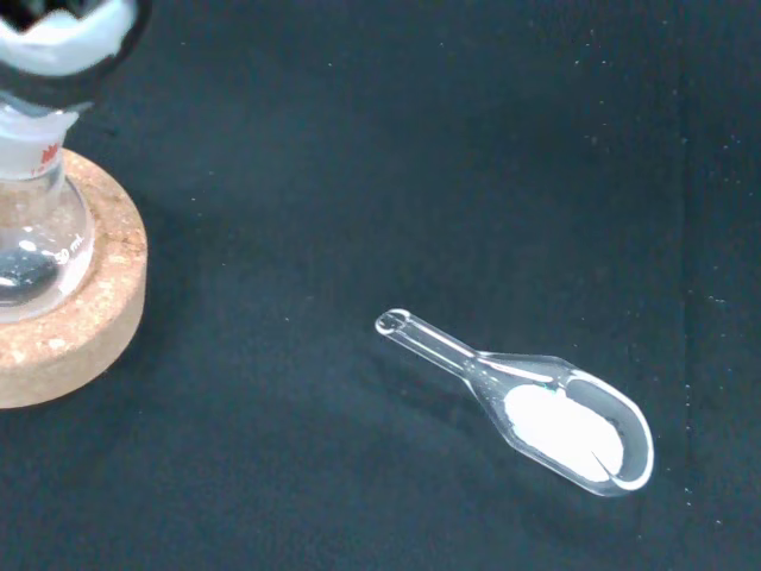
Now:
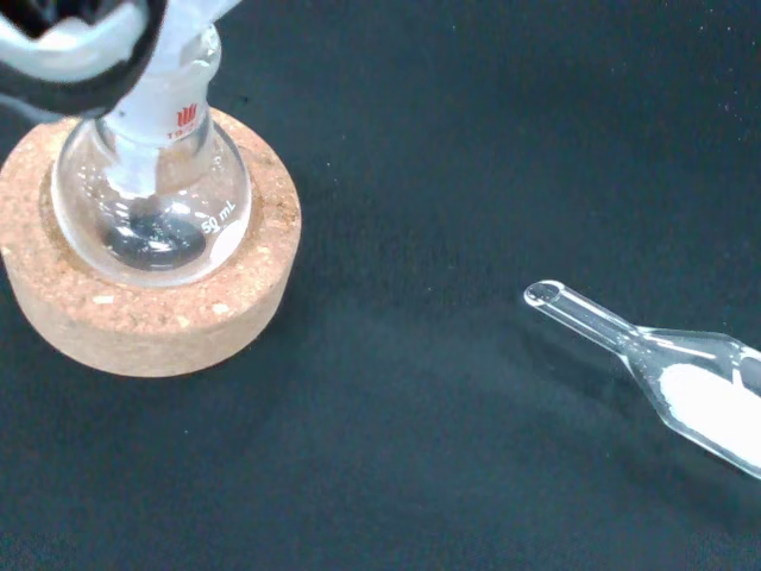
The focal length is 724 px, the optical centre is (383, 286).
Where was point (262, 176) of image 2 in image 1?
[108, 213]
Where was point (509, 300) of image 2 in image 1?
[365, 328]
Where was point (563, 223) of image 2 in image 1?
[424, 252]
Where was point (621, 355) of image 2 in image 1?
[464, 378]
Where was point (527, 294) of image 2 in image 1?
[378, 323]
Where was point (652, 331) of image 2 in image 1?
[492, 355]
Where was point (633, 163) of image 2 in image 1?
[497, 195]
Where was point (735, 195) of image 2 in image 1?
[594, 224]
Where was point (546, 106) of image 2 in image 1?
[417, 140]
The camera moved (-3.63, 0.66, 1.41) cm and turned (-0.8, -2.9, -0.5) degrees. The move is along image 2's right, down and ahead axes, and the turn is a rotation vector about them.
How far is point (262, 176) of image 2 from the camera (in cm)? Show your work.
Same point in image 1: (108, 213)
Lens distortion: small
With the camera's turn undone = (108, 213) rotated by (0.8, 2.9, 0.5) degrees = (149, 202)
Parallax in x = 149 - 262 = -113 px
Pixels from centre = 149 - 383 = -234 px
Depth = (focal length · move right - pixels from centre · move ahead) / parallax = (724 · (-3.63) - (-234) · 1.41) / (-113) = (-2628.12 - (-329.94)) / (-113) = -2298.18 / (-113) = 20.3 cm
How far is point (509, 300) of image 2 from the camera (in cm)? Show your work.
Same point in image 1: (365, 328)
Lens distortion: small
With the camera's turn undone = (365, 328) rotated by (0.8, 2.9, 0.5) degrees = (401, 318)
Parallax in x = 401 - 509 = -108 px
Pixels from centre = 401 - 383 = 18 px
Depth = (focal length · move right - pixels from centre · move ahead) / parallax = (724 · (-3.63) - 18 · 1.41) / (-108) = (-2628.12 - 25.38) / (-108) = -2653.5 / (-108) = 24.6 cm
